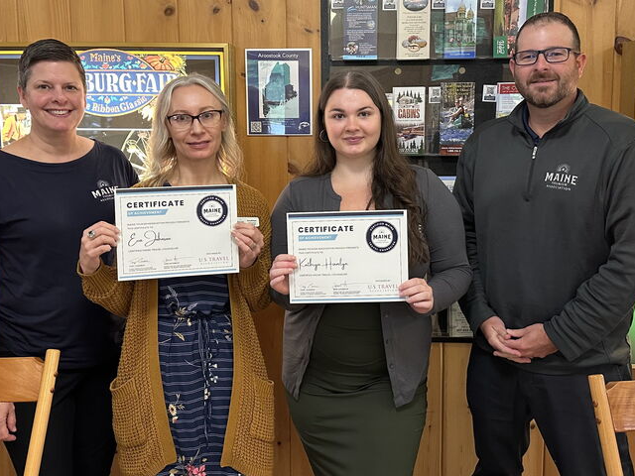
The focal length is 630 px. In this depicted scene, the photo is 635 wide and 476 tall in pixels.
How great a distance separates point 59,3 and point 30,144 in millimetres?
717

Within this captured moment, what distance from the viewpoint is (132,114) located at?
7.22ft

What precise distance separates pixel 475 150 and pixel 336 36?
0.67m

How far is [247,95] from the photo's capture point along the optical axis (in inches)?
90.0

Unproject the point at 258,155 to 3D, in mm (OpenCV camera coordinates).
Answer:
(-221, -309, 2331)

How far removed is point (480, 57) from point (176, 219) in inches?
50.2

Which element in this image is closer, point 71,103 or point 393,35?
point 71,103

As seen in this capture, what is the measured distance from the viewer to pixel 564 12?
2266mm

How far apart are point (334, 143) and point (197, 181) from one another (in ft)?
1.34

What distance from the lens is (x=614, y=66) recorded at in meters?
2.28

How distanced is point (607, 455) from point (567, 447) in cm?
60

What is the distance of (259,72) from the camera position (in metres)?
2.27

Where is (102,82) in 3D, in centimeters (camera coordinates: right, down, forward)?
(-76, -55, 219)

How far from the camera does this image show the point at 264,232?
185 centimetres

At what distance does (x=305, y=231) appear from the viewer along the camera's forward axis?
1.67 metres

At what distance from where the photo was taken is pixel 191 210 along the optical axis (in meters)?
1.68

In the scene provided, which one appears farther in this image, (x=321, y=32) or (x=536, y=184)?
(x=321, y=32)

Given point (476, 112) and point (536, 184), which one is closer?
point (536, 184)

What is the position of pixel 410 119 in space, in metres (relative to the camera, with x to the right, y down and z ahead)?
(0.34, -0.43, 2.29)

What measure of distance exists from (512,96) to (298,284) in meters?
1.15

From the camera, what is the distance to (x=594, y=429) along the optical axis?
1.82 meters
